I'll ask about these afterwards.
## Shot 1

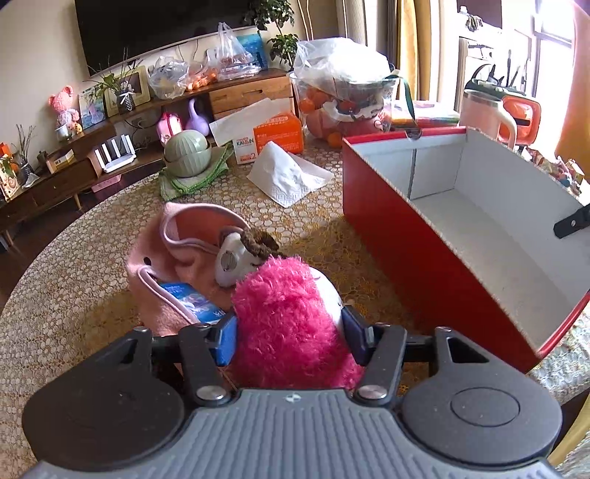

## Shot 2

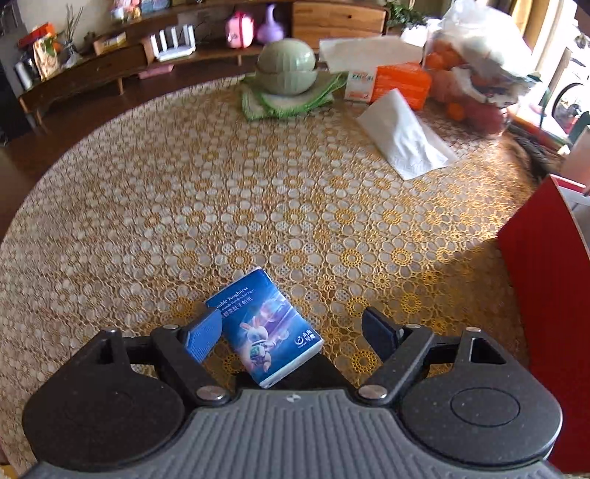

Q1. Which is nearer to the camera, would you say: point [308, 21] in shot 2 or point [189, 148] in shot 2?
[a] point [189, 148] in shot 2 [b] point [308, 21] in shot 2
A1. a

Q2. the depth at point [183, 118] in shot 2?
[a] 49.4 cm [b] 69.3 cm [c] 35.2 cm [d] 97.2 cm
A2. c

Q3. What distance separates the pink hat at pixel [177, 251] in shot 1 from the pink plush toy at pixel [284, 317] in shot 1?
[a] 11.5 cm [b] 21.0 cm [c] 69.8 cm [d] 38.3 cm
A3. b

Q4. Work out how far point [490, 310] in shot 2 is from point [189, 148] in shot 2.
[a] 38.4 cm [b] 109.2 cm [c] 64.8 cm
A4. a

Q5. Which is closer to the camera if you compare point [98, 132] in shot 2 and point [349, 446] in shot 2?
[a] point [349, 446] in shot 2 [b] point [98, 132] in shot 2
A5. a

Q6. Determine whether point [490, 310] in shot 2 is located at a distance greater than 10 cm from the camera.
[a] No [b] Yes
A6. b

